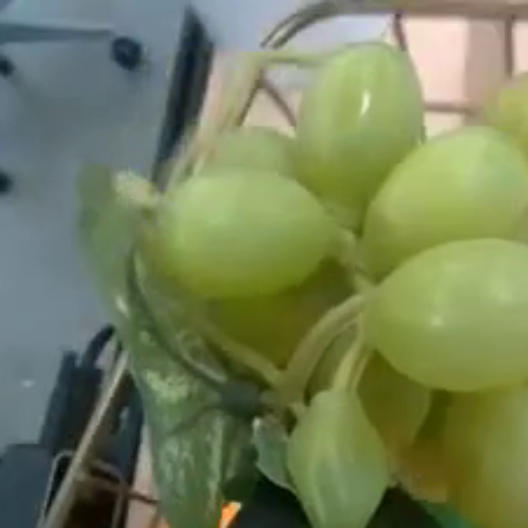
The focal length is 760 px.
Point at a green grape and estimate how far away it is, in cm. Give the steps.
Pixel: (433, 311)
Opposite edges: (474, 241), (474, 391)
Size in pixels = 391 - 241 = 150 px
Real size ≈ 1.8 cm
Depth = focal length × real size / size in pixels = 760 × 1.8 / 150 = 9.1 cm
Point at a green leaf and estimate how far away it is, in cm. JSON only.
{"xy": [174, 417], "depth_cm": 10.9}
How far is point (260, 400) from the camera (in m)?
0.106
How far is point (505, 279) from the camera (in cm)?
9.0
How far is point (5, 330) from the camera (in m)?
1.372
